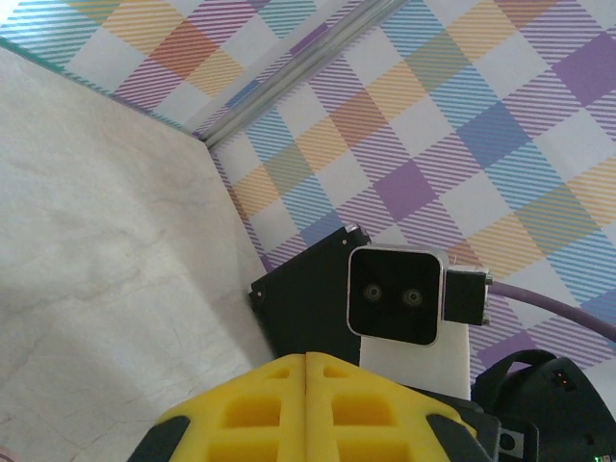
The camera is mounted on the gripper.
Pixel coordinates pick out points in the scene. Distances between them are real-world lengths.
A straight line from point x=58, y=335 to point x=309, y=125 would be 24.0 inches long.
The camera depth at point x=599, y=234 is 23.1 inches.
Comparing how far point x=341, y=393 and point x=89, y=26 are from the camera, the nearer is point x=341, y=393.
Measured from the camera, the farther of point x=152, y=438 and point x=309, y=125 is point x=309, y=125.
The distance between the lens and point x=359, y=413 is 2.8 inches.
